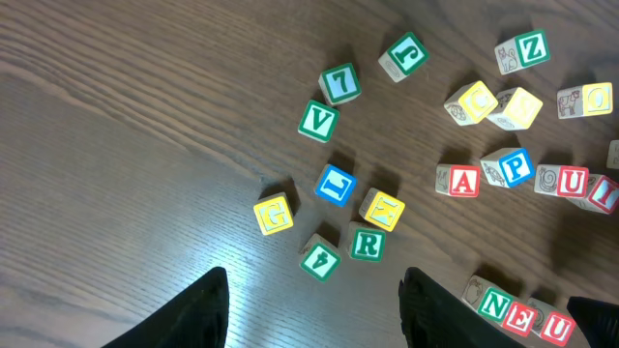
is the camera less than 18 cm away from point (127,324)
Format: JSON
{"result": false}
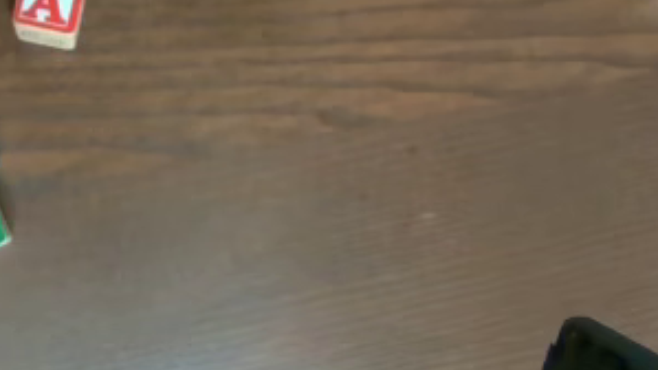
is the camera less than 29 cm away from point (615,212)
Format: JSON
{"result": false}
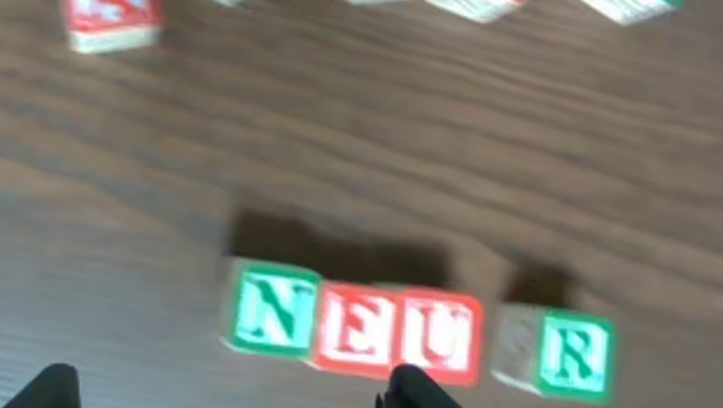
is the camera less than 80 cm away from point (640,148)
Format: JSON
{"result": true}
